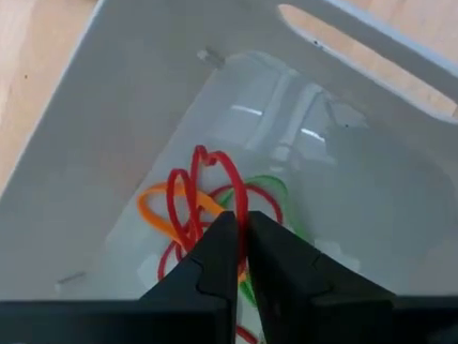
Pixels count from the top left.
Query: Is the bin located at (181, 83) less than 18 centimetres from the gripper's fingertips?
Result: Yes.
